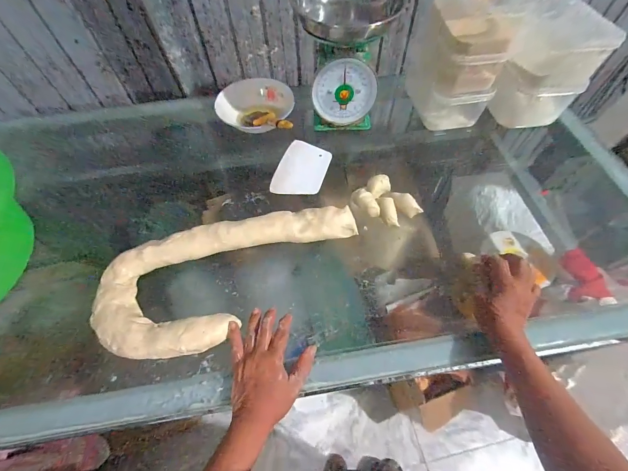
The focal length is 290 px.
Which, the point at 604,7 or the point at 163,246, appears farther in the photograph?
the point at 604,7

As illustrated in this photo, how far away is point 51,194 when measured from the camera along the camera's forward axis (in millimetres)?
517

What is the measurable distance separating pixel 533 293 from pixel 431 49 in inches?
20.04

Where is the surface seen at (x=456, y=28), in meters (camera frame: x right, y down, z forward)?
(0.280, -0.405, 0.576)

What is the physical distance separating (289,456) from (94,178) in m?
1.062

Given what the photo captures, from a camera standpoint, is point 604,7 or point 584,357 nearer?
point 584,357

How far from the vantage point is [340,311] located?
1049 mm

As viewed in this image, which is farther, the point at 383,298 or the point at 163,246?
the point at 383,298

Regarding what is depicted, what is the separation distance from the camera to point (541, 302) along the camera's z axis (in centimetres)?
72.6

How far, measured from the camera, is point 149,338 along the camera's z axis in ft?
1.354

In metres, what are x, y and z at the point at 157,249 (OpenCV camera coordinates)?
(-0.264, 0.024, 0.497)

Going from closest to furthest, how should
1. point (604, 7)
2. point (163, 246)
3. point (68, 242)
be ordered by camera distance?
point (163, 246) < point (68, 242) < point (604, 7)

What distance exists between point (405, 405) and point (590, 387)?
0.584 metres

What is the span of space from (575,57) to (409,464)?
1267mm

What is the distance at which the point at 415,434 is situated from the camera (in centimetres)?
109.3

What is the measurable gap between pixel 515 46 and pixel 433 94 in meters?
0.202

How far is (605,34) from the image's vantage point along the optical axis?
0.534 meters

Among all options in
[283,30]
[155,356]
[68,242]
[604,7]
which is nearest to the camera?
[155,356]

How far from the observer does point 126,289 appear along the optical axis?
0.462 meters

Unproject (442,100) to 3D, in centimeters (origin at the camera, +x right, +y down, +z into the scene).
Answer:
(27.0, -28.2, 61.5)

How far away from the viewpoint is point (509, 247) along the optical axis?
0.825 m

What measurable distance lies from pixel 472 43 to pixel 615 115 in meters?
0.693

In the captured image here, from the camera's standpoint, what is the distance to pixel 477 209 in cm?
103.7
